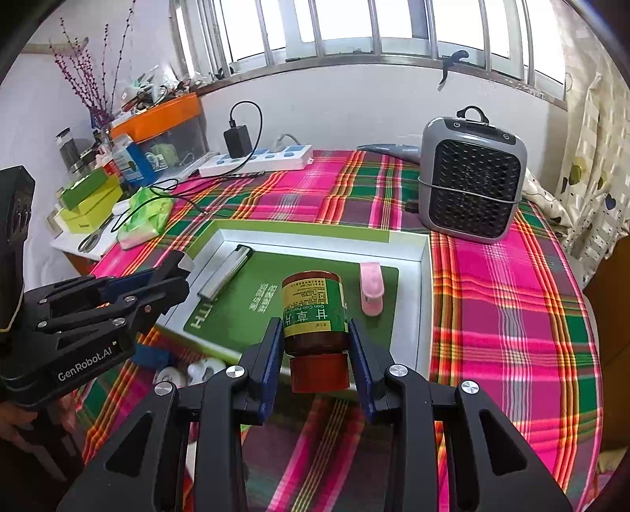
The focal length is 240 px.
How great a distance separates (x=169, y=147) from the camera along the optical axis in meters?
0.52

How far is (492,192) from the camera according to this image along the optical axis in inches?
7.20

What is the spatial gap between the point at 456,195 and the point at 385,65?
43.5 centimetres

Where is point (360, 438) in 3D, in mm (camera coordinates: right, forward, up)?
(31, 128, -115)

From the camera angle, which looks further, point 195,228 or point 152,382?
point 195,228

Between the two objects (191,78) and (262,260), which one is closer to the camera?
(262,260)

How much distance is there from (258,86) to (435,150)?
55.3 cm

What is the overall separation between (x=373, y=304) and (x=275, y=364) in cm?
11.1

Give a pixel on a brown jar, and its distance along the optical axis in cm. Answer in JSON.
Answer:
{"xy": [315, 315], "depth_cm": 10.3}

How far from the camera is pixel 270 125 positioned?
0.59 metres

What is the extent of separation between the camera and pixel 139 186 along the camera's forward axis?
22.15 inches

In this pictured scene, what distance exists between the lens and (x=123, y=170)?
1.709 ft

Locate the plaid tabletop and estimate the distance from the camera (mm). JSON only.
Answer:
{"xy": [512, 307], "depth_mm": 170}

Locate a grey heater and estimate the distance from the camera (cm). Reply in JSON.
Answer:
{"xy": [471, 183], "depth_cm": 19.0}

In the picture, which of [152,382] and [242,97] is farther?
[242,97]

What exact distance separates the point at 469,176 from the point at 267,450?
0.28m

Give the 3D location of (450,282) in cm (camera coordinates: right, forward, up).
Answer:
(12.9, 20.2, -1.7)

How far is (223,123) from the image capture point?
609mm

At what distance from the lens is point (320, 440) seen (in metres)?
0.13

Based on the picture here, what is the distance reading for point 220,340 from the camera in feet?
0.64
